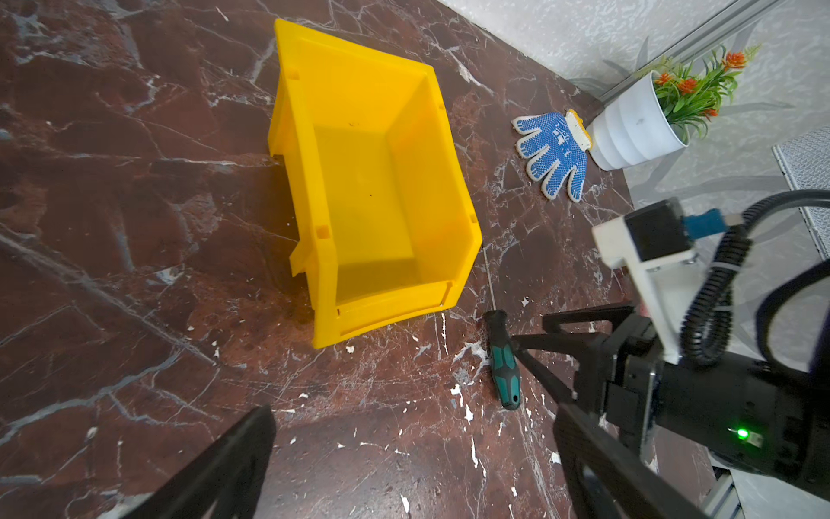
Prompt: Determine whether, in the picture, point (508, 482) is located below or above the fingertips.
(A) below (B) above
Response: (A)

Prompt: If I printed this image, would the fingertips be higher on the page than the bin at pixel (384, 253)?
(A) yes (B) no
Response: (B)

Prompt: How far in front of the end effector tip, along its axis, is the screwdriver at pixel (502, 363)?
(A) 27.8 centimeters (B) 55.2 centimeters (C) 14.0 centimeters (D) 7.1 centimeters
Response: (C)

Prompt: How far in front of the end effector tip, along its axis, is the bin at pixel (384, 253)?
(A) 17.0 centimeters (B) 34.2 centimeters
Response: (A)

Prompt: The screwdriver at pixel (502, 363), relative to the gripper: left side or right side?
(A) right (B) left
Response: (A)

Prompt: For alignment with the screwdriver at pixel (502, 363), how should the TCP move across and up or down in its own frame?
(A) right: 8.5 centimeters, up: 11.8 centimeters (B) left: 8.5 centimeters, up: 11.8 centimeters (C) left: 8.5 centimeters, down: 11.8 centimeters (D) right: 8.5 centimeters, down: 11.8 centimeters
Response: (D)

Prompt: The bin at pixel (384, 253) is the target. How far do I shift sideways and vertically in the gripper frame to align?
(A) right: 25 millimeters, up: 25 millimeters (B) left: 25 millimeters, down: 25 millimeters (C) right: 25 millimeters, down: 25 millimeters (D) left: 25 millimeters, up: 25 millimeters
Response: (B)

